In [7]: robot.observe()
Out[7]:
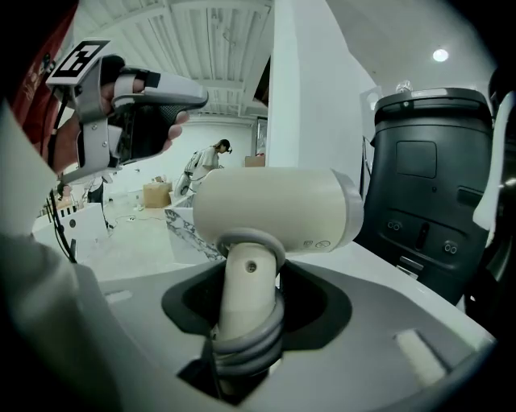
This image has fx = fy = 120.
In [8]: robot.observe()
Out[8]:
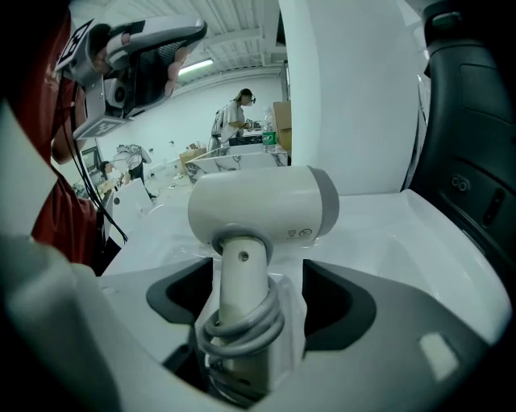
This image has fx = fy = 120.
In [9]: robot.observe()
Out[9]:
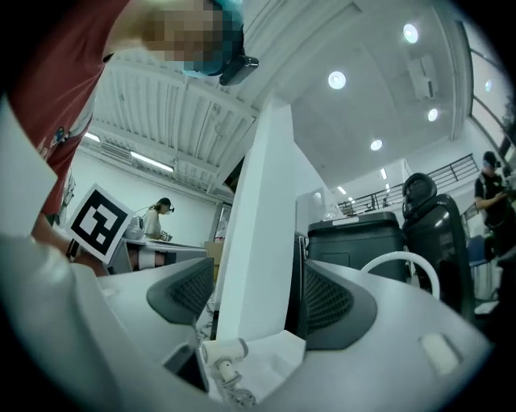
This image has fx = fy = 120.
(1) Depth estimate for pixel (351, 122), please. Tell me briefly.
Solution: Along the camera's viewing axis, pixel (351, 122) is 12.3 ft out.
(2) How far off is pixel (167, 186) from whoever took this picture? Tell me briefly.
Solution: The depth of pixel (167, 186) is 11.0 ft.
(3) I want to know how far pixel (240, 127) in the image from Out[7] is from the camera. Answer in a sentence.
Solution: The camera depth at pixel (240, 127) in the image from Out[7] is 11.6 ft.
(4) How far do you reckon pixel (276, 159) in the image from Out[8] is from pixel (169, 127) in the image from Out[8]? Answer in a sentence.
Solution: From pixel (276, 159) in the image from Out[8] to pixel (169, 127) in the image from Out[8] it is 15.6 ft.
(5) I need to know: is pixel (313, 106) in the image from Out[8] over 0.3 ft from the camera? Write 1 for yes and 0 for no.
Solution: 1
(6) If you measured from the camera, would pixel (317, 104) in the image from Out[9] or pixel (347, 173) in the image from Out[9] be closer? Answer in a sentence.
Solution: Comparing how far pixel (317, 104) in the image from Out[9] and pixel (347, 173) in the image from Out[9] are from the camera, the nearer is pixel (317, 104) in the image from Out[9].
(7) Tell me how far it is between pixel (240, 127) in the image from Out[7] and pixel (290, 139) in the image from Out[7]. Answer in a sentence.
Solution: The direct distance between pixel (240, 127) in the image from Out[7] and pixel (290, 139) in the image from Out[7] works out to 13.2 ft.
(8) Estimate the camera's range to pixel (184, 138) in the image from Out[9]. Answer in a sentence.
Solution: The camera depth at pixel (184, 138) in the image from Out[9] is 7.0 ft.
